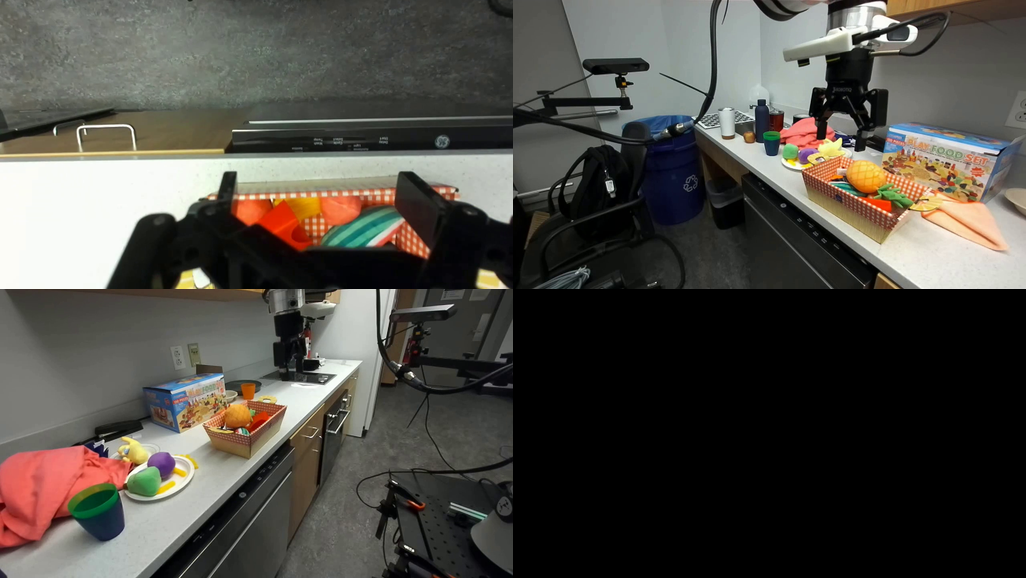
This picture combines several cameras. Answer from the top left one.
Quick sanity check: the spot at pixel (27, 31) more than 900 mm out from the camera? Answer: yes
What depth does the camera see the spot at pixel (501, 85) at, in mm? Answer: Maybe 1161 mm.
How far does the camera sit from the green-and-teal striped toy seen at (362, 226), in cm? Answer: That's 35.2 cm.
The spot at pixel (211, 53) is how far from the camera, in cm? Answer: Around 123.4 cm.
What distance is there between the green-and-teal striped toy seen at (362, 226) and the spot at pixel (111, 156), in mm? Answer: About 366 mm, straight-line.
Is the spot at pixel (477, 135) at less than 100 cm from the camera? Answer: yes
